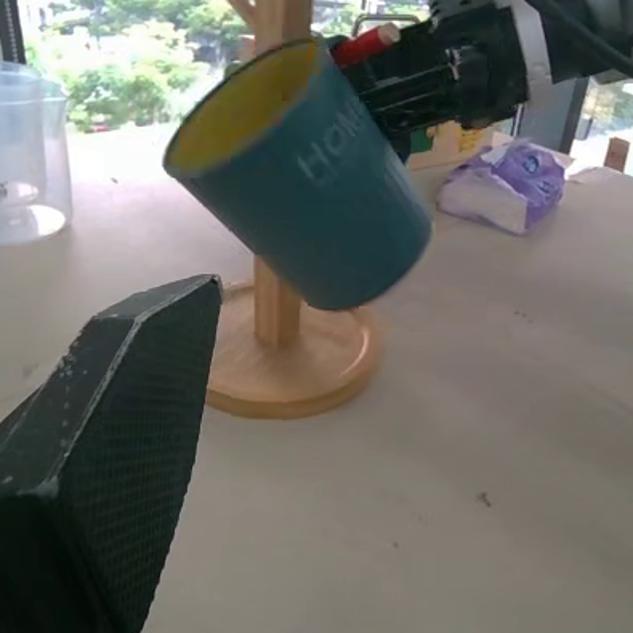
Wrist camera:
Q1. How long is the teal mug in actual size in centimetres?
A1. 10.6

